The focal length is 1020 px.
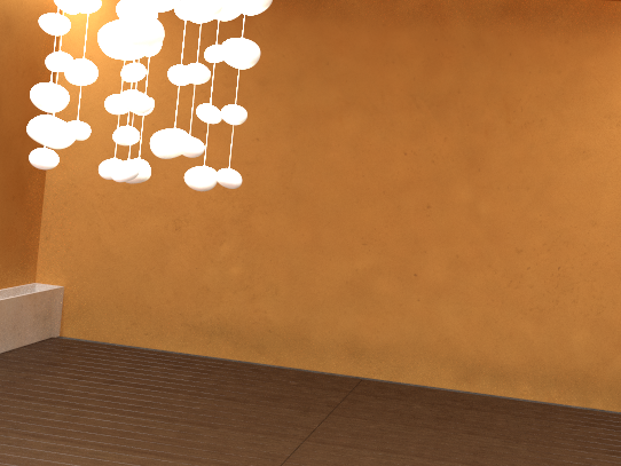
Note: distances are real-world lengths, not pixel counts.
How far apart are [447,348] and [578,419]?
1.14 meters

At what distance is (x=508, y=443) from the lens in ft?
20.3

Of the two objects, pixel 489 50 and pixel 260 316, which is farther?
pixel 260 316

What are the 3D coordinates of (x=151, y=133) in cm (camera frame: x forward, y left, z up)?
(811, 125, 79)

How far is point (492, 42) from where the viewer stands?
7461 millimetres

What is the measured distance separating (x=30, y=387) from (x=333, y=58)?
3.22m

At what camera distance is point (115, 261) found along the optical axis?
8229 mm

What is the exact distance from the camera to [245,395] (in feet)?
22.5

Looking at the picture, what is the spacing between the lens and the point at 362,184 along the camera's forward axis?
774 centimetres

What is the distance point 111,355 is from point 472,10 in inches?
147

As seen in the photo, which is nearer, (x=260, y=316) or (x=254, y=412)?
(x=254, y=412)

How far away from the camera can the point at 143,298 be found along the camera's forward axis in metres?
8.19

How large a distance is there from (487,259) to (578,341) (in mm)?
897

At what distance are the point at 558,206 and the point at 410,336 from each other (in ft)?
4.85

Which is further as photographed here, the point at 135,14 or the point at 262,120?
the point at 262,120

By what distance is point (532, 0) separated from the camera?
7.38m

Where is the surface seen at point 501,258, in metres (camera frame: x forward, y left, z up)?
(7.52, -1.42, -0.19)

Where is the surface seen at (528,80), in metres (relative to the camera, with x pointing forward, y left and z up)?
(7.41, -1.62, 1.13)

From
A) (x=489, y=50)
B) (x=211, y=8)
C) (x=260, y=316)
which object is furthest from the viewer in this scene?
(x=260, y=316)

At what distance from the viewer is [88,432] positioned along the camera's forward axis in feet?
18.7

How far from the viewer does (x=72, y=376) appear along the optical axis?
6.98 metres

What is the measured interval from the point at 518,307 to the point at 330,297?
4.69ft

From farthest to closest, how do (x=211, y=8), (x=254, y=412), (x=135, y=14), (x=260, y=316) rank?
(x=260, y=316)
(x=254, y=412)
(x=135, y=14)
(x=211, y=8)
